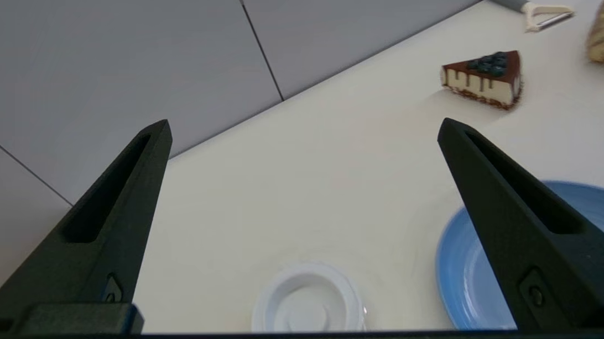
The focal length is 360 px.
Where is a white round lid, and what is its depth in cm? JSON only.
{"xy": [308, 302], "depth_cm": 34.4}
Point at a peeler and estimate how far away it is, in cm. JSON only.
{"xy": [512, 1], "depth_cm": 58.4}
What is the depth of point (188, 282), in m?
0.42
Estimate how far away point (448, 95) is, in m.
0.50
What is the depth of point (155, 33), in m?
0.48
